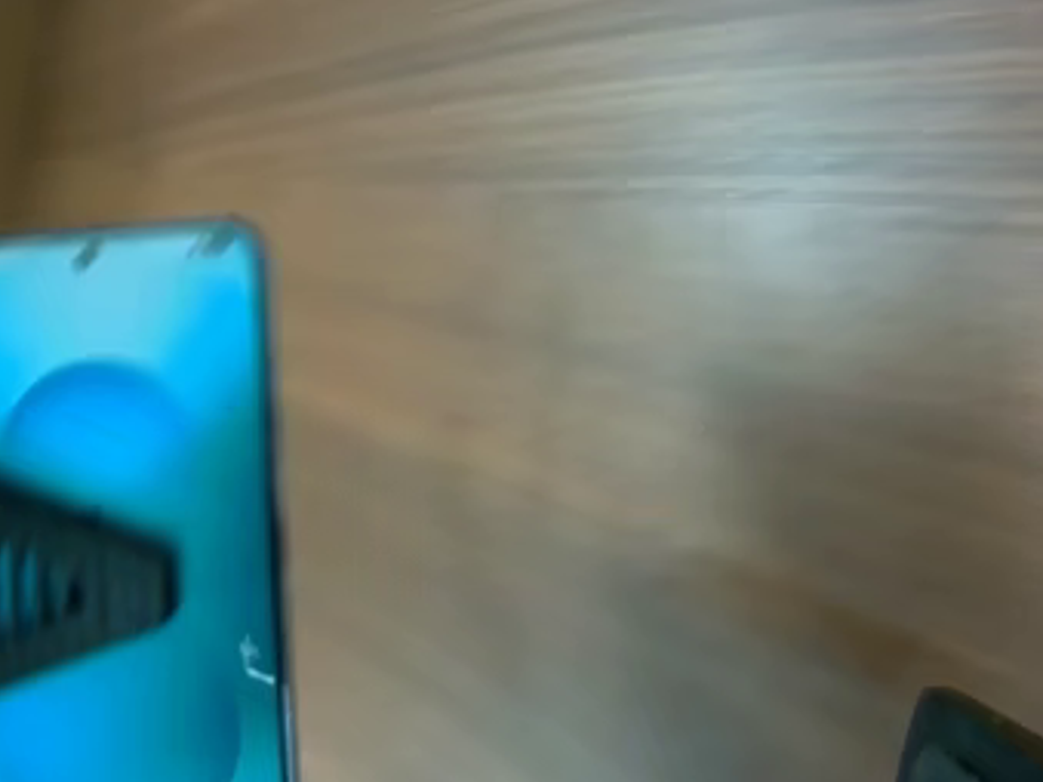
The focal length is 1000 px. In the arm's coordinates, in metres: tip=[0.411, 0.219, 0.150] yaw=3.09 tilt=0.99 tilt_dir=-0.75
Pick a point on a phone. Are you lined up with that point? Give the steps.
Phone: at (99, 358)
Spot straight below the gripper: (1038, 615)
Error right in the image ≈ -0.103 m
Error up in the image ≈ 0.048 m
Image right, in the arm's axes = (cos(yaw), sin(yaw)) = (cos(3.09), sin(3.09)) = (-0.999, 0.052)
Image up, in the arm's axes = (-sin(yaw), cos(yaw)) = (-0.052, -0.999)
Move = error right × image right + error up × image up = -0.103 × (-0.999, 0.052) + 0.048 × (-0.052, -0.999) = (0.100, -0.053) m
Target = tip + move = (0.411, 0.219) + (0.100, -0.053) = (0.511, 0.166) m
Length of the move = √(0.100² + (-0.053)²) = 0.113 m
Lined up (within 0.02 m)? 0.113 ≥ 0.02, so no
